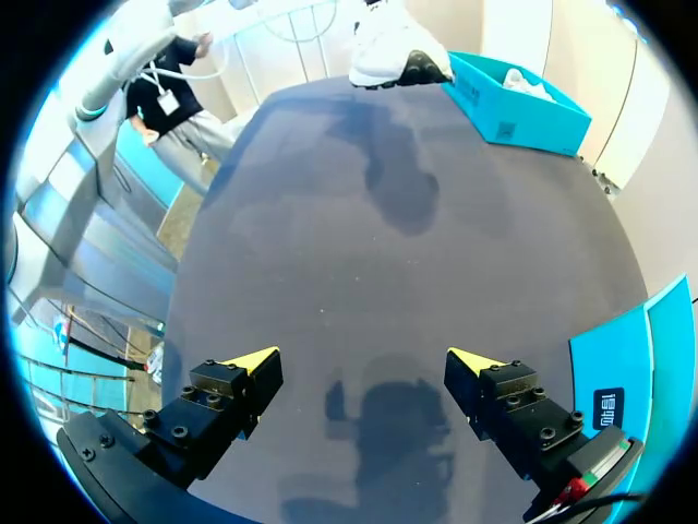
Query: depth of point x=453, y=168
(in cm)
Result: roughly 35.9 cm
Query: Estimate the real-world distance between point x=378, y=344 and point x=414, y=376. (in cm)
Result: roughly 5.5 cm
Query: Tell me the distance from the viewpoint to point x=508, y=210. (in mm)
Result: roughly 309 mm
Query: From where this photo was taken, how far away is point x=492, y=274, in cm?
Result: roughly 26.9 cm
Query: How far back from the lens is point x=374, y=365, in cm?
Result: roughly 24.2 cm
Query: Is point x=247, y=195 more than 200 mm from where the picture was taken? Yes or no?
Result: yes
